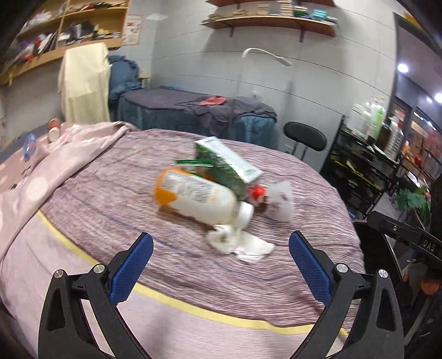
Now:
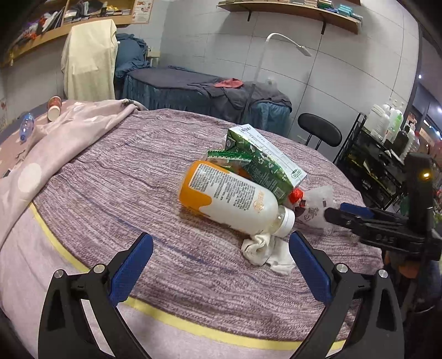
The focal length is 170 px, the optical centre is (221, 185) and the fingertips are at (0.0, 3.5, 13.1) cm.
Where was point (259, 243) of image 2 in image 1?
[219, 231]
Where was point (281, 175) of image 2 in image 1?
[235, 174]
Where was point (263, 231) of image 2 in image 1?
[223, 222]
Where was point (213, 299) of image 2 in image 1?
[174, 272]
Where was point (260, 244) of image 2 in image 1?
[219, 232]
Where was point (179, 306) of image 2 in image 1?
[148, 278]
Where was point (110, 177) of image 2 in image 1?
[105, 187]
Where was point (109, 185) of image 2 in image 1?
[104, 193]
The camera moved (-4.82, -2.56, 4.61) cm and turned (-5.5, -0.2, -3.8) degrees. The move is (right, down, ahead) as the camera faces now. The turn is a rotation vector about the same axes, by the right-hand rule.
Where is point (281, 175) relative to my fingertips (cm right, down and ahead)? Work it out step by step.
Match in image 1: (235, 174)
Lens distortion: small
With the camera's turn undone = (235, 174) rotated by (5.5, 0.2, 3.8) degrees = (237, 158)
Disparity in x = 237 − 281 = -44 px
Pixels from centre = 237 − 221 = 16 px
Depth = (focal length × move right − pixels from centre × move ahead) ÷ disparity = (170 × (-4.82) − 16 × 4.61) ÷ (-44) = (-819.4 − 73.76) ÷ (-44) = -893.16 ÷ (-44) = 20.3 cm
Right of the camera ≈ 7.5 cm
Down from the camera ≈ -1.3 cm
From the fingertips = (right, down, depth) − fingertips = (7.5, -1.3, 20.3) − (0.0, 3.5, 13.1) = (7.5, -4.8, 7.2) cm
Between the fingers? no
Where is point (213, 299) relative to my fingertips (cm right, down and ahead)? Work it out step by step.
Match in image 1: (174, 272)
Lens distortion: too large to triangulate
Depth by eye ≈ 13.1 cm
Right of the camera ≈ -0.8 cm
Down from the camera ≈ 10.5 cm
From the fingertips = (right, down, depth) − fingertips = (-0.8, 10.5, 13.1) − (0.0, 3.5, 13.1) = (-0.8, 7.0, 0.0) cm
Between the fingers? no
